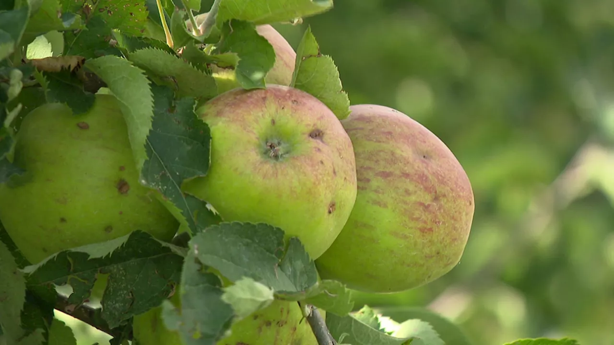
[INFO] the green apple seen at (400,205) longest dimension: 3 inches
[INFO] Euclidean the dark green leaf seen at (123,268)–the green apple seen at (400,205): 5 inches
